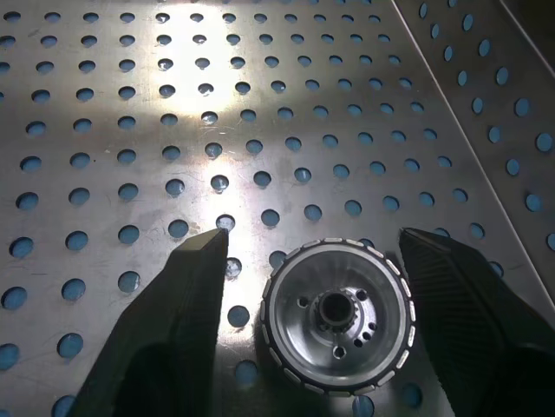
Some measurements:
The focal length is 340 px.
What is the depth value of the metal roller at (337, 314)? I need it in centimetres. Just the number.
9.0

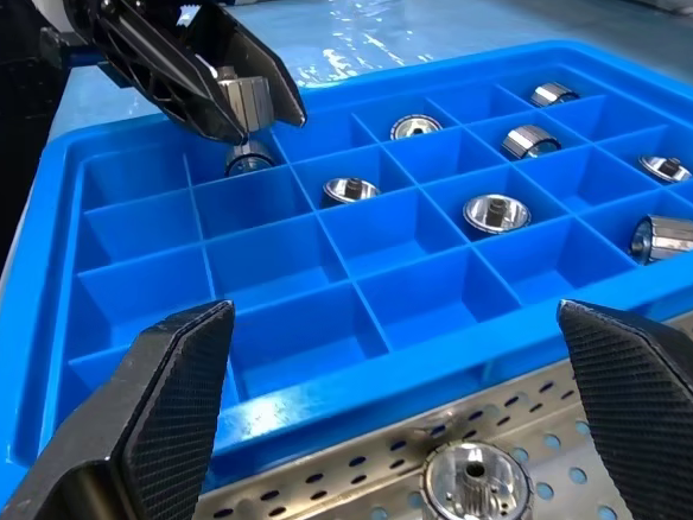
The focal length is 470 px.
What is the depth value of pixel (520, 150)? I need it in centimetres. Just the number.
27.9

